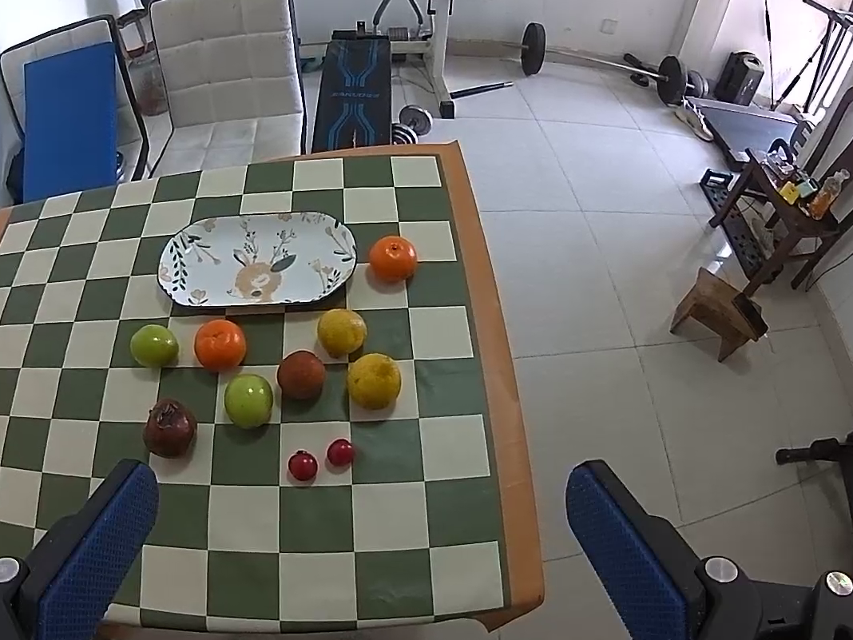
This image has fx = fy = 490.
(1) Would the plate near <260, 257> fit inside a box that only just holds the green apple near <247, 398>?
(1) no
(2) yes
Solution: 1
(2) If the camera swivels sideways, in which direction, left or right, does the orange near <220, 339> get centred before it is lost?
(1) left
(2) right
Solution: 1
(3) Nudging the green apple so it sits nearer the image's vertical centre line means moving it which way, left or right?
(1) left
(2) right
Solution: 2
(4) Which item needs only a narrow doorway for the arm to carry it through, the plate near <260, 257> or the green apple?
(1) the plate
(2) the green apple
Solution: 2
